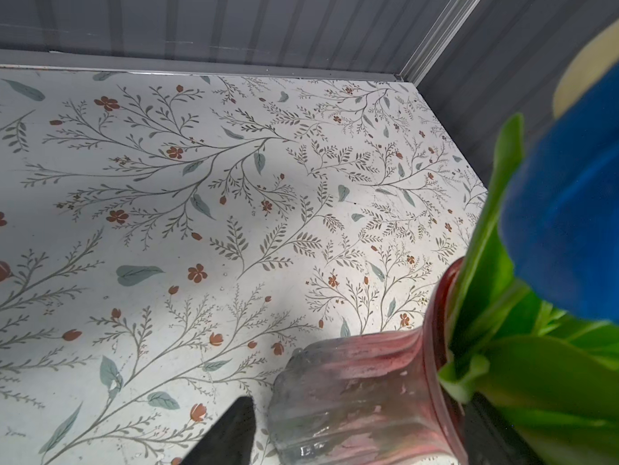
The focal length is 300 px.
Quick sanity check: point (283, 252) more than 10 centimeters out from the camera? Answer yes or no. yes
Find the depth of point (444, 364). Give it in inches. 4.0
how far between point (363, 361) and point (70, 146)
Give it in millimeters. 314
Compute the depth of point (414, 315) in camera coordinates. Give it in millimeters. 376
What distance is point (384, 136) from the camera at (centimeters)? 52.4
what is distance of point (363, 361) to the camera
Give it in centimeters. 17.8
